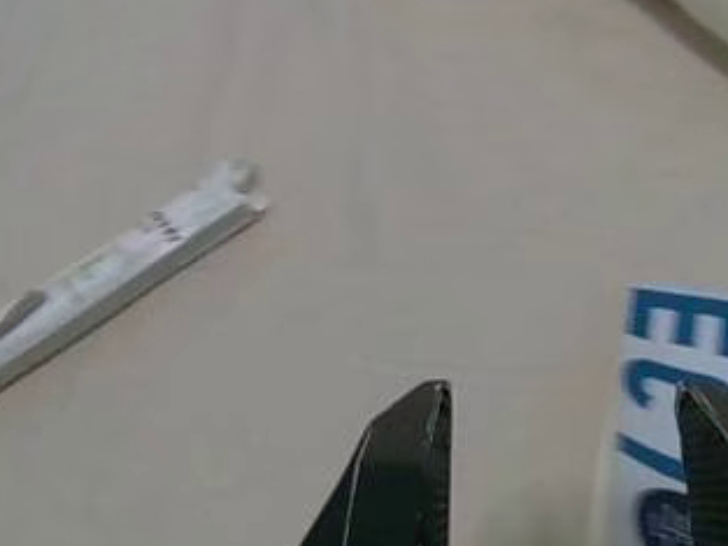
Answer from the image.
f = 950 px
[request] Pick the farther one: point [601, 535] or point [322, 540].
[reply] point [601, 535]
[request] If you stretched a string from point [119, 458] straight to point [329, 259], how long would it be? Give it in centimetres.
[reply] about 10.9 cm
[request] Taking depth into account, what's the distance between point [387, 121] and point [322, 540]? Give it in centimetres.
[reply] about 34.4 cm
